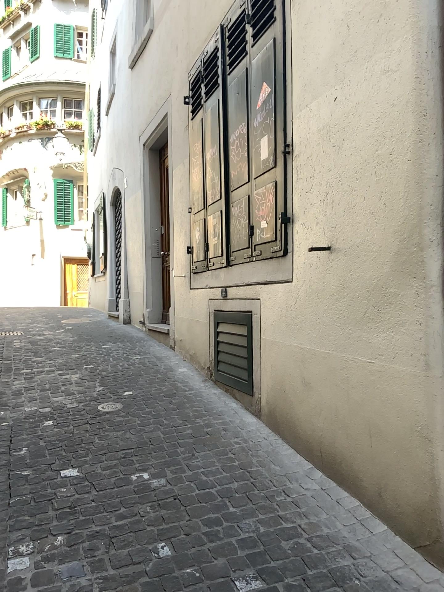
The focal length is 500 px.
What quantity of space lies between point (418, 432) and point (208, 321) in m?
2.74

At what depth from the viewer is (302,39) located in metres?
2.85

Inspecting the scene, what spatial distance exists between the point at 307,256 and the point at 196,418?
150 centimetres

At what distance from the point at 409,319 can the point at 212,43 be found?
11.1 ft

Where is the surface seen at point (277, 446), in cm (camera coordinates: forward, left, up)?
(311, -34, -95)

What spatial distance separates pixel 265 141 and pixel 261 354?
58.0 inches

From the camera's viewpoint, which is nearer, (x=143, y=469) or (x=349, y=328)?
(x=349, y=328)

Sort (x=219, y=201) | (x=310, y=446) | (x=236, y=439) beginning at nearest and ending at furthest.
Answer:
(x=310, y=446), (x=236, y=439), (x=219, y=201)

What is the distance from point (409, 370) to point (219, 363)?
235cm

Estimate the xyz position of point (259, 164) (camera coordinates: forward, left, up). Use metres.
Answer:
(3.48, -0.25, 0.91)

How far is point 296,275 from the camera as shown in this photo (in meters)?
3.00

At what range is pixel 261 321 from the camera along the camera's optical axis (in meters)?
3.52

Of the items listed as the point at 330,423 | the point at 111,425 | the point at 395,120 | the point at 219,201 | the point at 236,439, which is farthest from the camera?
the point at 219,201

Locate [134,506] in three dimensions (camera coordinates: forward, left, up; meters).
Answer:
(2.44, 0.44, -1.04)

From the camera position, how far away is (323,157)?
2652 mm

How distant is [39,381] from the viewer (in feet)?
14.8

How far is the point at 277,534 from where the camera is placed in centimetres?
221

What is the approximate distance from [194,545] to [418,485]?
0.98 m

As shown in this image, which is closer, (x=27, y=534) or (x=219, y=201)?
(x=27, y=534)

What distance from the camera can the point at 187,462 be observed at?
2.89m

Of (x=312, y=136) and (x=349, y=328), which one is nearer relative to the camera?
(x=349, y=328)

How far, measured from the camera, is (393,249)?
217 cm

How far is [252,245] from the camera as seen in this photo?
11.9 ft
